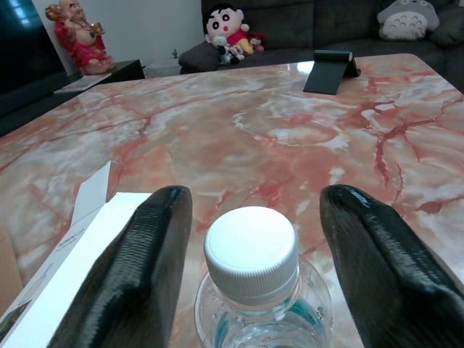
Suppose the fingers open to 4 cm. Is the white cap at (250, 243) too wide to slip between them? nope
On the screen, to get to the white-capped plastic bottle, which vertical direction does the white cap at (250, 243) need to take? down
